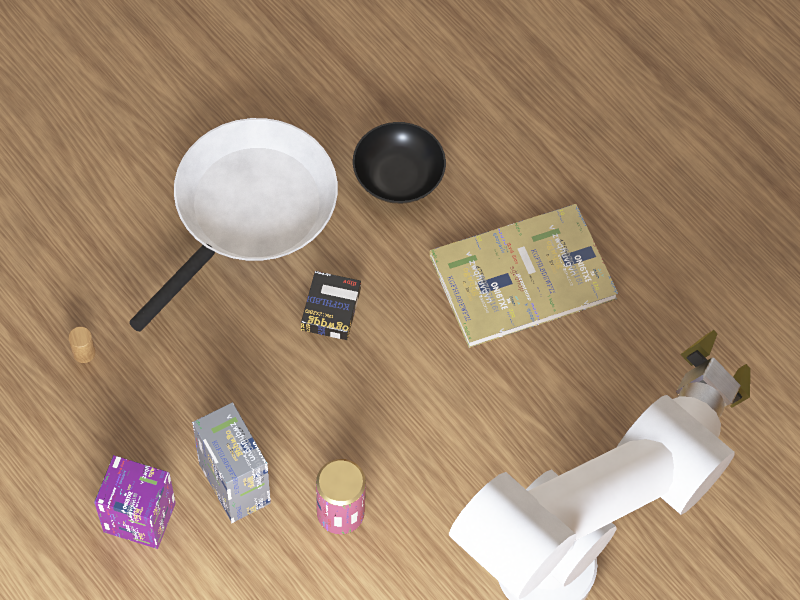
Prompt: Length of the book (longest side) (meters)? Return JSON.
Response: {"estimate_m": 0.23}

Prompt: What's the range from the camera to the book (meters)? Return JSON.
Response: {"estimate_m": 2.90}

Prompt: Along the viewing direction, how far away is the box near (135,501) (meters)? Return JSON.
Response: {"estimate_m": 2.63}

